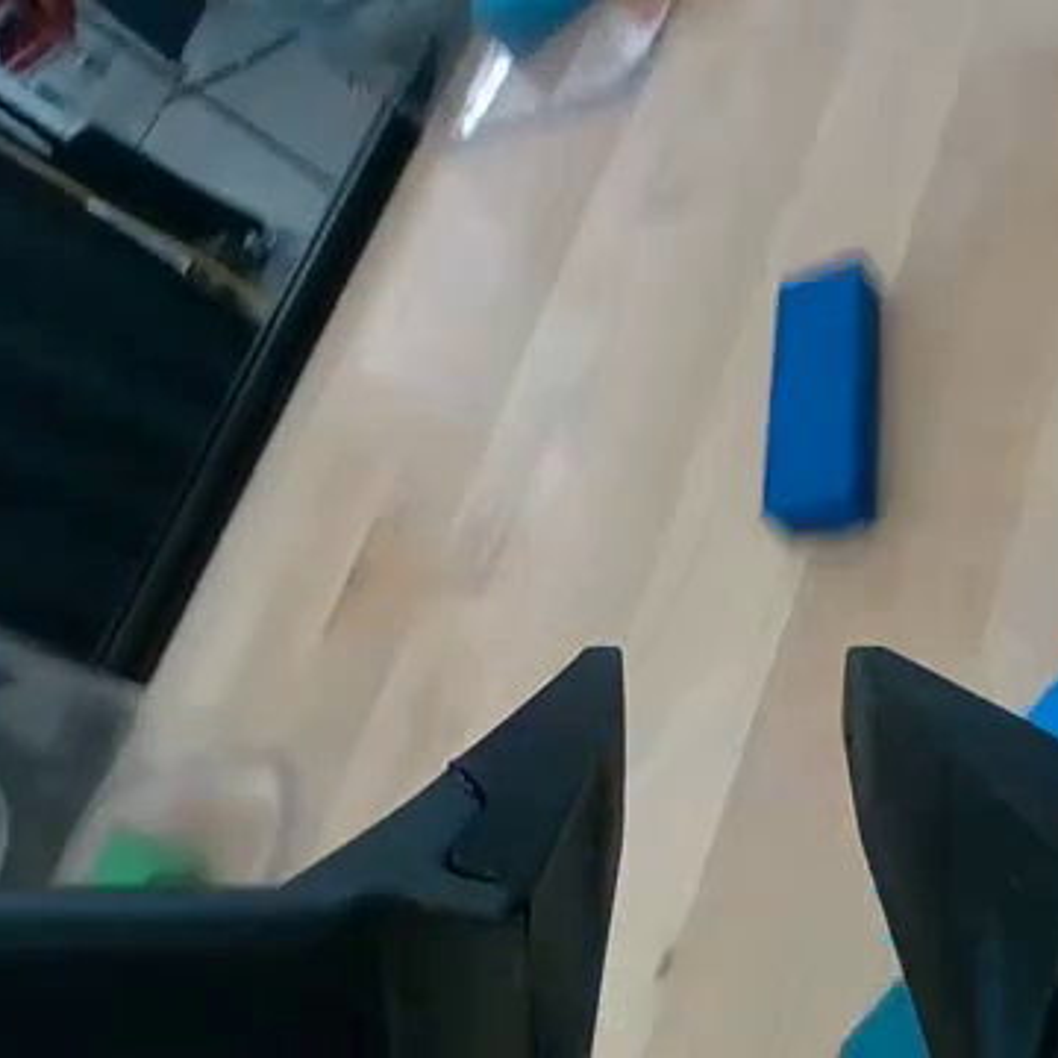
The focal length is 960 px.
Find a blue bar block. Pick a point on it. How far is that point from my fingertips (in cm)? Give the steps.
Where the fingertips would meet: pixel (724, 706), depth ≈ 11.0 cm
Blue bar block: pixel (821, 427), depth ≈ 23.1 cm
Forward = object depth − fingertip depth = 23.1 − 11.0 = 12.1 cm
Right of the fingertips ≈ 3.5 cm
Down from the fingertips ≈ -4.6 cm
Distance = √(forward² + right² + down²) = √(12.1² + 3.5² + (-4.6)²) = 13.4 cm
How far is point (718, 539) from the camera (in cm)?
25.6
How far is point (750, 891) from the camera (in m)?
0.21
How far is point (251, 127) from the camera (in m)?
3.38
